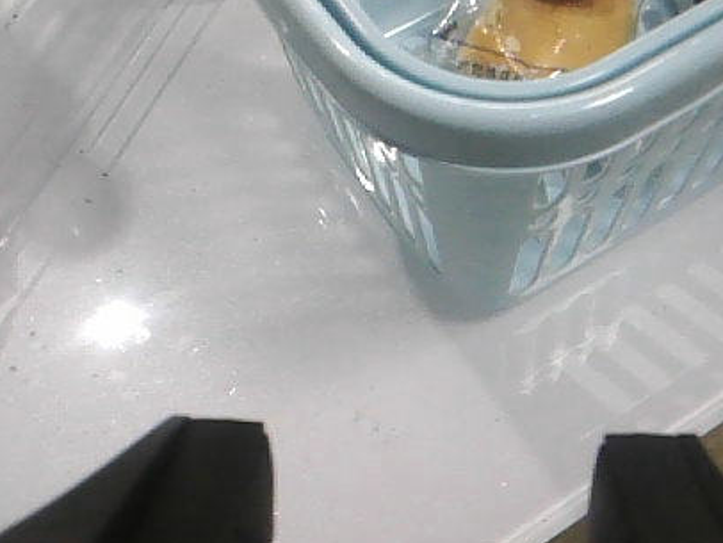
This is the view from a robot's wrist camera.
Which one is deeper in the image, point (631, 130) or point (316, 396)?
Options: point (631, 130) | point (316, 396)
point (316, 396)
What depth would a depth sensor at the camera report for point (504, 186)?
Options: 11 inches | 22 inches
11 inches
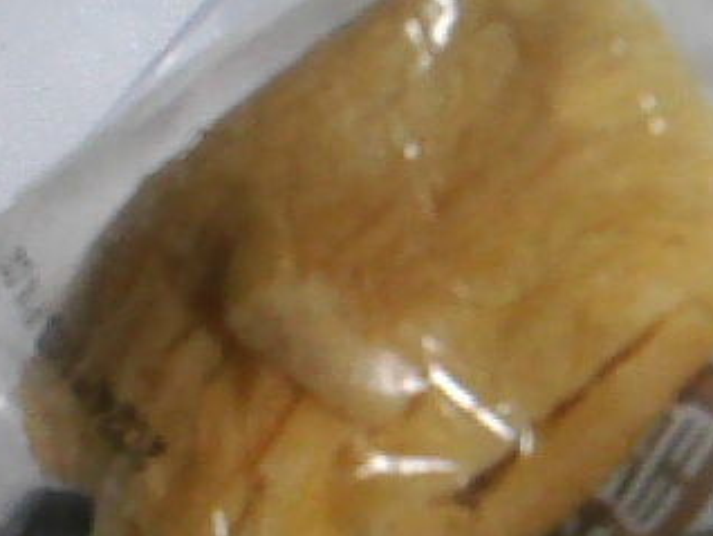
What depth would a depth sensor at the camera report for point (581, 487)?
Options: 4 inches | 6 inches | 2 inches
4 inches
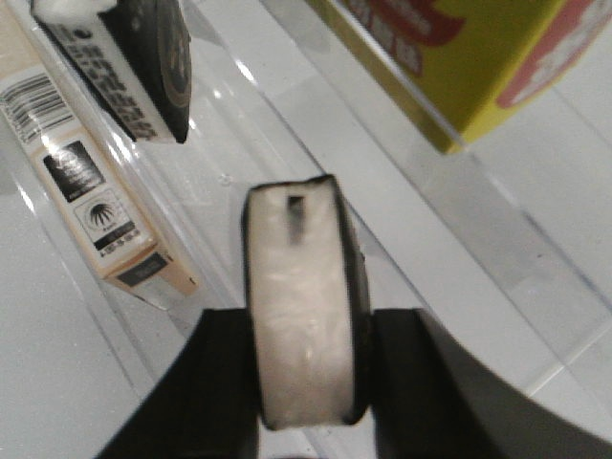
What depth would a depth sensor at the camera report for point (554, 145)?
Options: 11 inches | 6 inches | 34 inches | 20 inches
11 inches
